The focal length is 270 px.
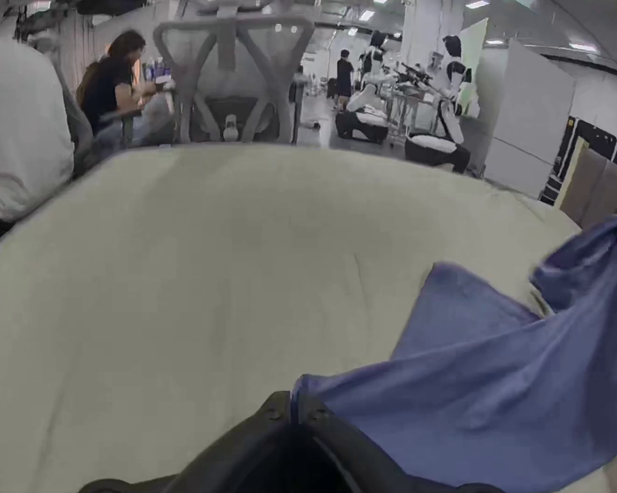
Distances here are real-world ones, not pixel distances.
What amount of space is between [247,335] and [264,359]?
3.4cm

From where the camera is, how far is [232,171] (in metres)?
0.643

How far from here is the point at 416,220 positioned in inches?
20.04

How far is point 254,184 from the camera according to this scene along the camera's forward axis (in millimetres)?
579

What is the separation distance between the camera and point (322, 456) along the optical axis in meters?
0.069

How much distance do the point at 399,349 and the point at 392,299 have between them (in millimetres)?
77

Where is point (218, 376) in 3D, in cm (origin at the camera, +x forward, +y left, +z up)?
(21.3, 8.2, -11.8)

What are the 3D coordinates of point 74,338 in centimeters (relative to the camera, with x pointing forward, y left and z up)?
(21.4, 27.2, -9.7)

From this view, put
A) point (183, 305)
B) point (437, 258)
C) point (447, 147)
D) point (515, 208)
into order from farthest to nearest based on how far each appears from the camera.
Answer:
point (447, 147) > point (515, 208) > point (437, 258) > point (183, 305)

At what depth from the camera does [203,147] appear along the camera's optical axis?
0.836m

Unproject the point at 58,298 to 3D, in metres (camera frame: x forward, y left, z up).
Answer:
(0.256, 0.348, -0.060)

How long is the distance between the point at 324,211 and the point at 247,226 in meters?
0.148

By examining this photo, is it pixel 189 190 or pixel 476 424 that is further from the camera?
pixel 189 190

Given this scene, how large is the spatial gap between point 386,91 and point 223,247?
3.632 metres

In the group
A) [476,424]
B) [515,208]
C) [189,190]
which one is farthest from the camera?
[515,208]

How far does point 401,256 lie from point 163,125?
1.520 meters

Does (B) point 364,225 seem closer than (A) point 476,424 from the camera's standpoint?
No

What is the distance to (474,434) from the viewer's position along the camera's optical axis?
0.548 ft

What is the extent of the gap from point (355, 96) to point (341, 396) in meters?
3.701

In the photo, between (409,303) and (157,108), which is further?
(157,108)

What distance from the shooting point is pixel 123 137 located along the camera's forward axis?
106.1cm

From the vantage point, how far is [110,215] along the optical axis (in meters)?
0.443

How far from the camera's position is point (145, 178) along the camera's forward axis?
2.007 ft
